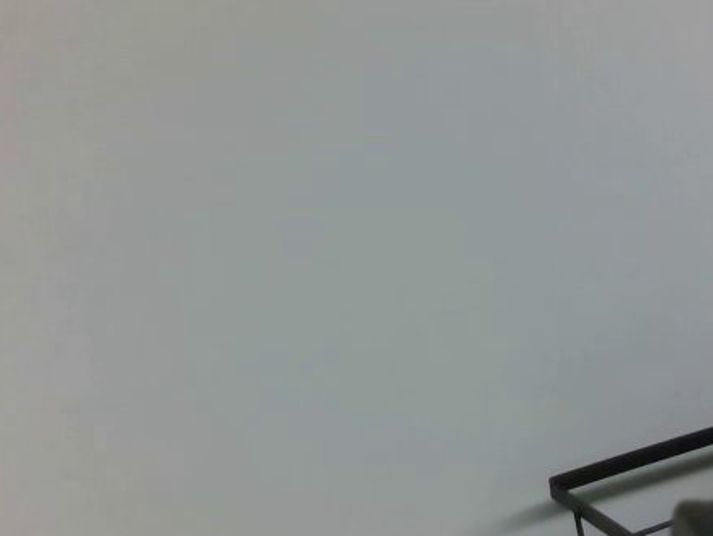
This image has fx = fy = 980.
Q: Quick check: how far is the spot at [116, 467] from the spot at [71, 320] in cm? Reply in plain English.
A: approx 8.5 cm
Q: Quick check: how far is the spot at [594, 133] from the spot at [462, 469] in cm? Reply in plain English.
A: approx 21.7 cm
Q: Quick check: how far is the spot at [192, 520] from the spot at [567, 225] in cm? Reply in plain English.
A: approx 27.8 cm
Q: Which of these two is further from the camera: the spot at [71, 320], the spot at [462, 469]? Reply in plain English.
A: The spot at [462, 469] is the farther one.
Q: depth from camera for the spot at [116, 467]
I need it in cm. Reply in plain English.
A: Somewhere near 51.7 cm.
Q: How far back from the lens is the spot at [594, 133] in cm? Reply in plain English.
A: 58.2 cm or so.
